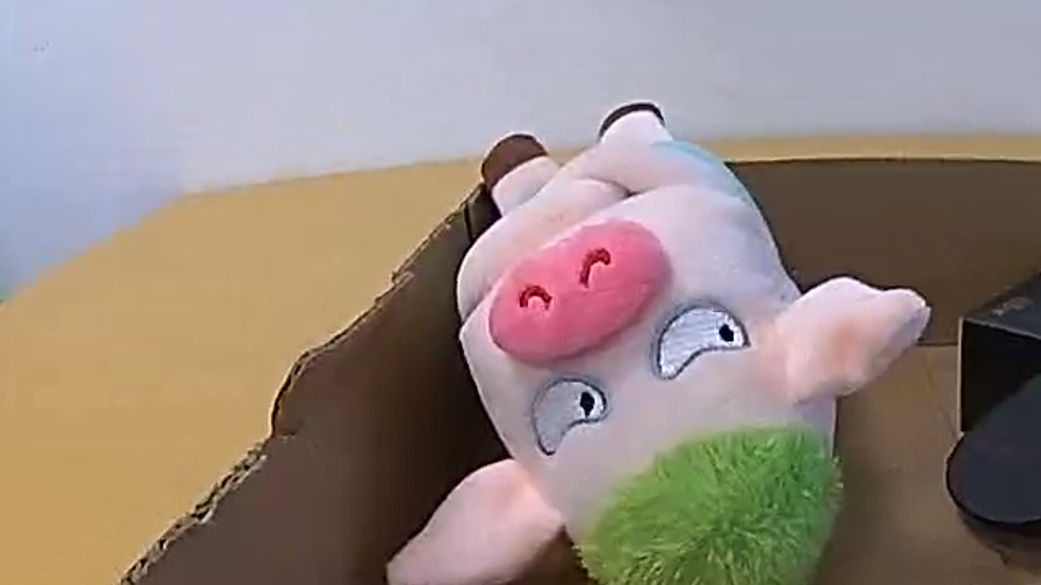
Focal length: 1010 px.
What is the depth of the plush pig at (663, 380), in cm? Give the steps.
Actual size ≈ 9.6 cm
Edge pixels: (460, 332), (836, 421)
Apparent size = √((836 − 460)² + (421 − 332)²) = 386 px
Distance = focal length × actual size ÷ apparent size = 1010 × 9.6 ÷ 386 = 25.1 cm
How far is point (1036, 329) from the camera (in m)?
0.314
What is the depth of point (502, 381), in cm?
24.5
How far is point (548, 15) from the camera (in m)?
0.846
